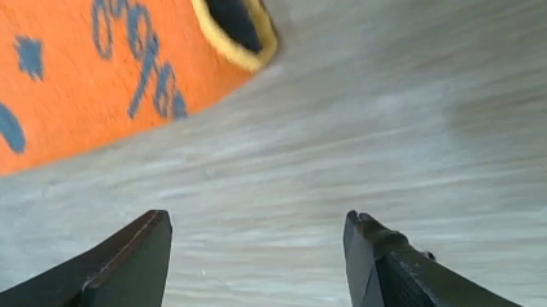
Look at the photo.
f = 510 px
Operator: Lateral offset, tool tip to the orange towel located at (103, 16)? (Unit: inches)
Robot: Left 2.9 inches.
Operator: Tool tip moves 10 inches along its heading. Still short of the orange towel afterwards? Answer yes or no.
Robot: No.
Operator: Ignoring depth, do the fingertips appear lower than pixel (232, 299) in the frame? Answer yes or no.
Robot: No.
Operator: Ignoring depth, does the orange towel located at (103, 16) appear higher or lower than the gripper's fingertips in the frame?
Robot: Higher.
